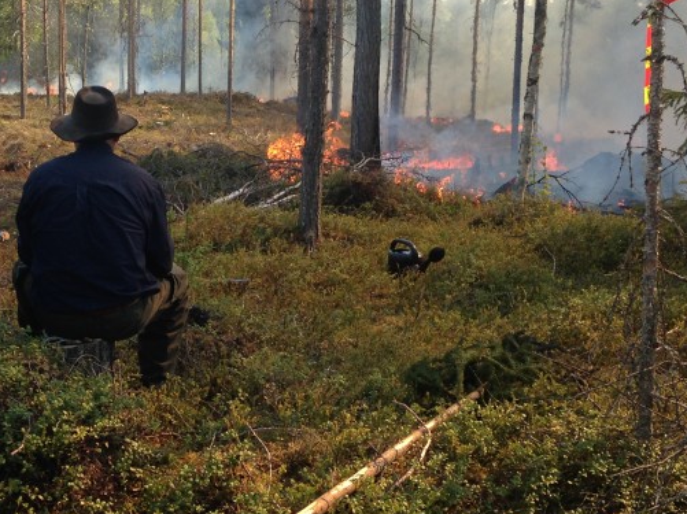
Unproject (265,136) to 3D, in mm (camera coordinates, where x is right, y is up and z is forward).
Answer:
(-2871, 4363, 28688)

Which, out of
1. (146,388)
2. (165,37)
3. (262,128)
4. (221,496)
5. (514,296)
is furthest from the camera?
(165,37)

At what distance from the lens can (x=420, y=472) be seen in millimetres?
4729

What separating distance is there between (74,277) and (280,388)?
1.71 meters

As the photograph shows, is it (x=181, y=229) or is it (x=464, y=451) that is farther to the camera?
(x=181, y=229)

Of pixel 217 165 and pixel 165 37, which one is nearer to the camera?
pixel 217 165

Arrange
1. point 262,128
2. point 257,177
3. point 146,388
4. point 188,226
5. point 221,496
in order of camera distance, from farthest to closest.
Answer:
1. point 262,128
2. point 257,177
3. point 188,226
4. point 146,388
5. point 221,496

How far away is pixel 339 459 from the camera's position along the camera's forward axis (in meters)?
4.79

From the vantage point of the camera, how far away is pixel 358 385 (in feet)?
19.1

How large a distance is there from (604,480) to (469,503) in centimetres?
77

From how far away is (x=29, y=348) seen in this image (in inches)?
179

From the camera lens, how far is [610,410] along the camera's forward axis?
5.23 metres

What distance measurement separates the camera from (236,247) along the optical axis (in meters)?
10.0

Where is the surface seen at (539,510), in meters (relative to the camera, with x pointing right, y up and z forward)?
(1.03, -1.36, 4.57)

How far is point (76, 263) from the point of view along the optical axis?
15.3 feet

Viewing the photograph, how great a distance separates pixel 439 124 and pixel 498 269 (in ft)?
82.9

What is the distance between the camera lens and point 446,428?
522 cm

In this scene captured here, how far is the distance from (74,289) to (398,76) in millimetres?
20532

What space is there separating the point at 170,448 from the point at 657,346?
294cm

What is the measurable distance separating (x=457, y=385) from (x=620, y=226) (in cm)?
561

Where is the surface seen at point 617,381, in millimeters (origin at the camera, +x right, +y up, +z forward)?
(1735, -802, 5544)

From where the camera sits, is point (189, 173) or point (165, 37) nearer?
point (189, 173)

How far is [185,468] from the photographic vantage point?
4.37 meters
